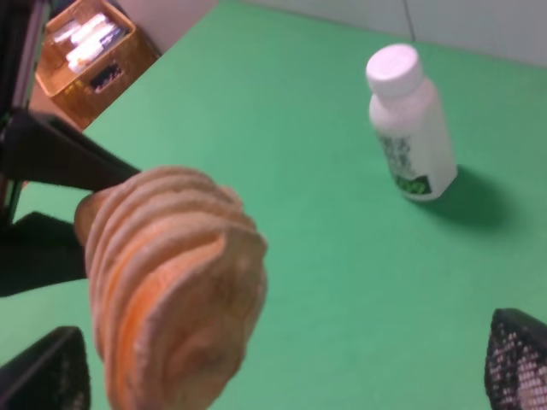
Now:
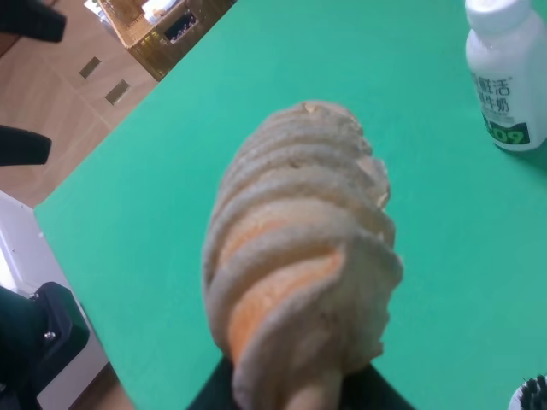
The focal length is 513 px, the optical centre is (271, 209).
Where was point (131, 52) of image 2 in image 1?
[54, 100]
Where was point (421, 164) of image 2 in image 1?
[338, 213]
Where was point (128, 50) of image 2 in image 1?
[51, 99]
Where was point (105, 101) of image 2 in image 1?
hidden
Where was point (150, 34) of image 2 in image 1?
[74, 83]
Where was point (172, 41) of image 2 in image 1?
[97, 90]
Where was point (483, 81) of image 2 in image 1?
[386, 139]
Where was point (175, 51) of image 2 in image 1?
[100, 100]
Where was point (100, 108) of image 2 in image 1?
hidden
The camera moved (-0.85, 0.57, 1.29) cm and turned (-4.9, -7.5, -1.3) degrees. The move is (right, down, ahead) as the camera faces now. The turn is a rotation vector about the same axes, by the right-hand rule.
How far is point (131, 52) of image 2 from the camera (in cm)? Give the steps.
In image 1: (54, 100)
Lens distortion: small
With the camera's turn undone = (54, 100) rotated by (4.9, 7.5, 1.3) degrees = (129, 55)
Parallax in y = 55 - 52 = 3 px, too small to triangulate
Depth by eye ~ 138.9 cm
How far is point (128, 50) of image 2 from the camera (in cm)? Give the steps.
In image 1: (51, 99)
Lens distortion: small
With the camera's turn undone = (51, 99) rotated by (4.9, 7.5, 1.3) degrees = (126, 54)
Parallax in y = 54 - 50 = 4 px, too small to triangulate
Depth by eye ~ 138.9 cm
